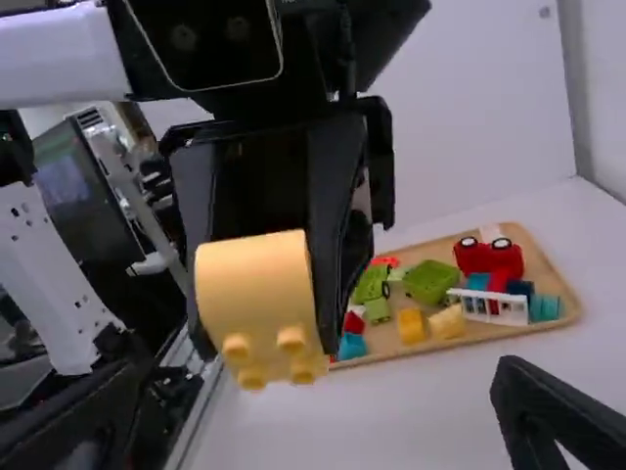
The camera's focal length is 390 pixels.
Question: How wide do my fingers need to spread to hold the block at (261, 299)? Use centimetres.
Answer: Approx. 3.1 cm

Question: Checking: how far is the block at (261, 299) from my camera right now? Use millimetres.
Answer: Approx. 105 mm

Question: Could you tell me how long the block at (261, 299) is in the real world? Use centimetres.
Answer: Approx. 4.6 cm

